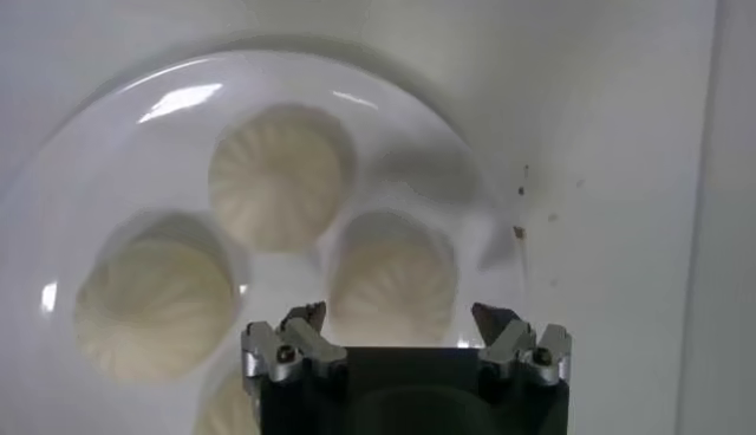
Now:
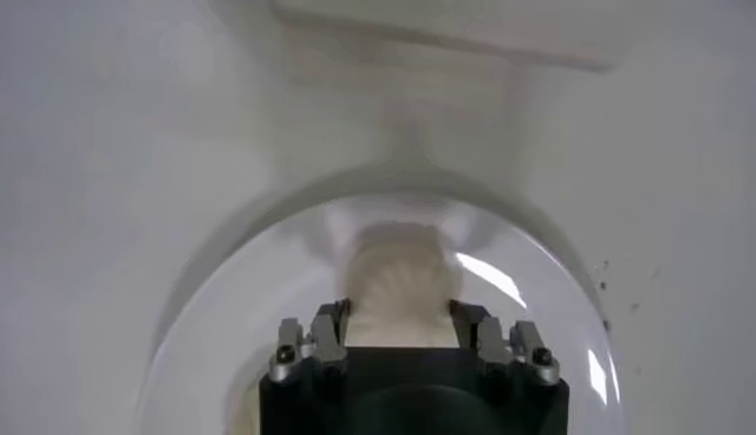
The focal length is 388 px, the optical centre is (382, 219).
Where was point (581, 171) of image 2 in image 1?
[507, 65]
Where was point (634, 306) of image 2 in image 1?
[556, 214]
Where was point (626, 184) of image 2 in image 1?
[555, 84]
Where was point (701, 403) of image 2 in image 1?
[618, 322]
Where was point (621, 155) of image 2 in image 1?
[552, 52]
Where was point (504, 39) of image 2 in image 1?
out of view
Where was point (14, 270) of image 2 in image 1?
out of view
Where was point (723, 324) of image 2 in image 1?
[648, 242]
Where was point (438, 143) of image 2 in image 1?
[351, 17]
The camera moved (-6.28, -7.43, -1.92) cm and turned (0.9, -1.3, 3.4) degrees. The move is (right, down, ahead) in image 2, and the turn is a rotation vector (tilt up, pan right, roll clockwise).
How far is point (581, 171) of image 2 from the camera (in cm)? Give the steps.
Same point in image 1: (507, 65)
Lens distortion: small
Without the rotation = (507, 65) rotated by (-0.9, 1.3, -3.4) degrees = (507, 64)
Disparity in y = 64 − 171 = -107 px
Pixels from centre = 64 − 219 = -155 px
Depth = (focal length × move down − pixels from centre × move ahead) / disparity = (388 × (-7.43) − (-155) × (-1.92)) / (-107) = (-2882.84 − 297.6) / (-107) = -3180.44 / (-107) = 29.7 cm
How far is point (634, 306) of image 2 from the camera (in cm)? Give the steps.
Same point in image 1: (556, 214)
Lens distortion: small
Without the rotation = (556, 214) rotated by (-0.9, 1.3, -3.4) degrees = (566, 209)
Disparity in y = 209 − 306 = -97 px
Pixels from centre = 209 − 219 = -10 px
Depth = (focal length × move down − pixels from centre × move ahead) / disparity = (388 × (-7.43) − (-10) × (-1.92)) / (-97) = (-2882.84 − 19.2) / (-97) = -2902.04 / (-97) = 29.9 cm
